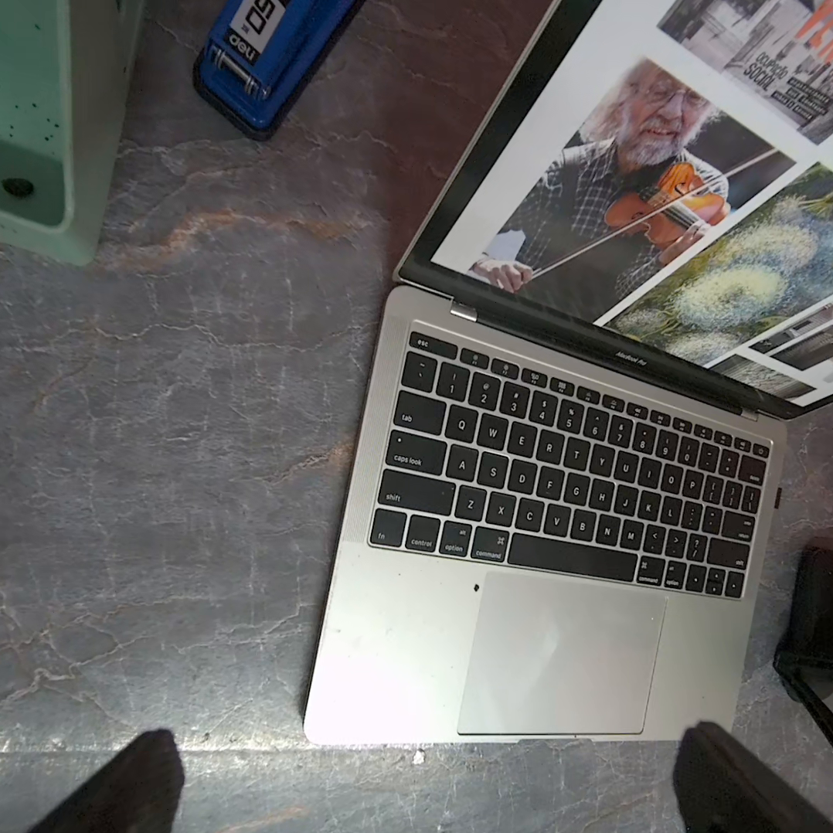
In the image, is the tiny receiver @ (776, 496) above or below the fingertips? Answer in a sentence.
The tiny receiver @ (776, 496) appears above the fingertips in the image.

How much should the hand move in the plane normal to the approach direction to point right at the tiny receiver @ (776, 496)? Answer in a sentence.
The in-plane displacement from the gripper axis to the tiny receiver @ (776, 496) amounts to 9.8 inches right and 4.1 inches down.

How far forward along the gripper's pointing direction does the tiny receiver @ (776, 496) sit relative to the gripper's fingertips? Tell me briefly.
Estimated 10.2 inches.

